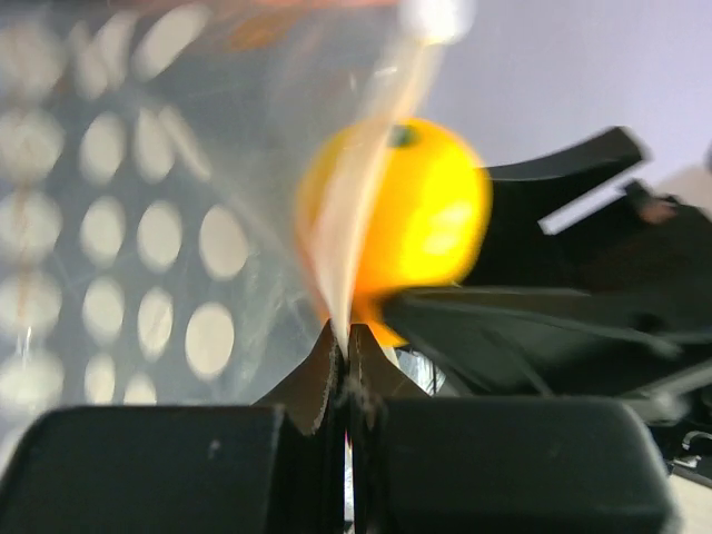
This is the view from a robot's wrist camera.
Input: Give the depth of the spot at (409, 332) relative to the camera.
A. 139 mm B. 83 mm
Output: A. 139 mm
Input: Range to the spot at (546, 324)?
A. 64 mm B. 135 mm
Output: B. 135 mm
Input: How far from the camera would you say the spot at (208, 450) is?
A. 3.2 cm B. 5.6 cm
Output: A. 3.2 cm
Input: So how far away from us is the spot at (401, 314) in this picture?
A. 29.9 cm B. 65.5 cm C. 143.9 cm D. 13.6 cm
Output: D. 13.6 cm
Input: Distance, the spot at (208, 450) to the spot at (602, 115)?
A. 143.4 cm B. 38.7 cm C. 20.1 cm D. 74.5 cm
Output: D. 74.5 cm
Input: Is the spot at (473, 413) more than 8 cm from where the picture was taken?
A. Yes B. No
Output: B. No
